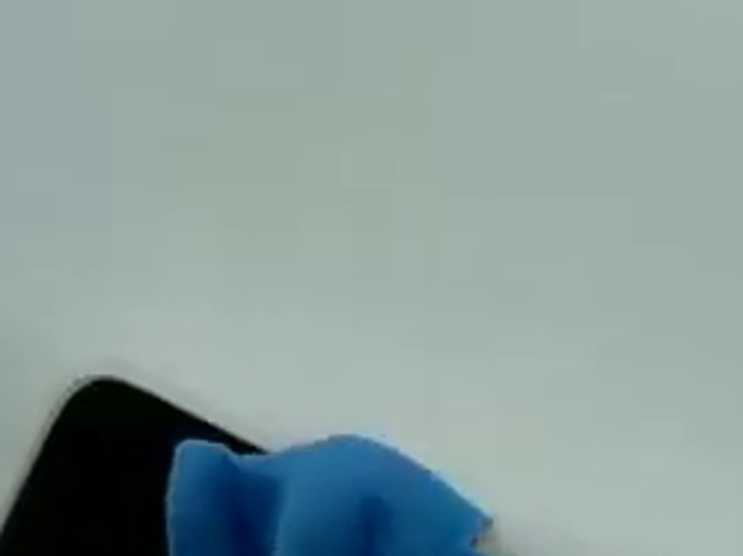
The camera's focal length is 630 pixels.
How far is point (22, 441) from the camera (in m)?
0.169
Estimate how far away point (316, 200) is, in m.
0.170
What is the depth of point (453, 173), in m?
0.162
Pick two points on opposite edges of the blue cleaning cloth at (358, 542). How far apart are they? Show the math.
Actual size ≈ 6.0 cm
Edge pixels: (170, 542), (474, 542)
Apparent size = 474 − 170 = 304 px
